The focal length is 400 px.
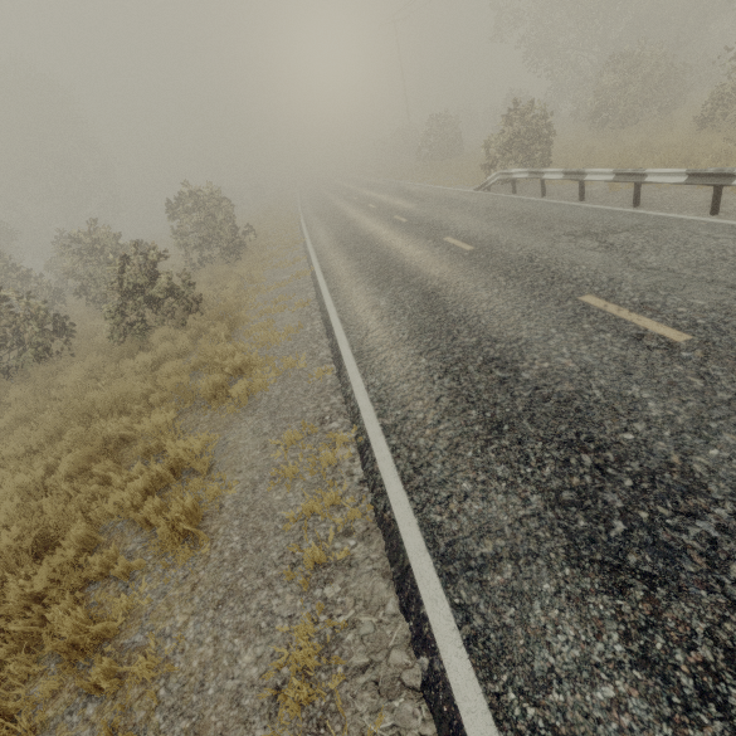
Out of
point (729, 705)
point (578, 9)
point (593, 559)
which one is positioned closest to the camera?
point (729, 705)

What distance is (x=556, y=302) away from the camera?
6.23 meters

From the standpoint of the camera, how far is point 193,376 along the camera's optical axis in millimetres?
8269

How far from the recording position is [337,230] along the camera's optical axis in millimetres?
17459

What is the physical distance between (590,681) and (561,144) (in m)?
23.9

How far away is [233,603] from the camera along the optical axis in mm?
3474

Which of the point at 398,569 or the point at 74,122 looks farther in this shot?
the point at 74,122

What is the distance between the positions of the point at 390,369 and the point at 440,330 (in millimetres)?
1191

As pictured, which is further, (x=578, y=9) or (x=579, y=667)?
(x=578, y=9)

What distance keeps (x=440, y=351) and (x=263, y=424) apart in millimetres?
2838

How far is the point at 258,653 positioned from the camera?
9.98 feet

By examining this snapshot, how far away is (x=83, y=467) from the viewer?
6.01 metres

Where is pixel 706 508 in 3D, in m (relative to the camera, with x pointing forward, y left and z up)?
(2.91, -2.41, -1.01)

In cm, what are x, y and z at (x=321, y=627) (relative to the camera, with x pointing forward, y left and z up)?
(310, 37, -205)

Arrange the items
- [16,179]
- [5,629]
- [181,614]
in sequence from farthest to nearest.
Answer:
1. [16,179]
2. [5,629]
3. [181,614]

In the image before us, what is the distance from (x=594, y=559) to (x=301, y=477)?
295 cm

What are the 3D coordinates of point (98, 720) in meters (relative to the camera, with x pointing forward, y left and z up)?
(2.90, 2.03, -2.66)

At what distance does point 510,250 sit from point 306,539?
7.55 metres

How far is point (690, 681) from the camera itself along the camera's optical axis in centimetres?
215

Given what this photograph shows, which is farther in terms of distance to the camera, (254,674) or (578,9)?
(578,9)
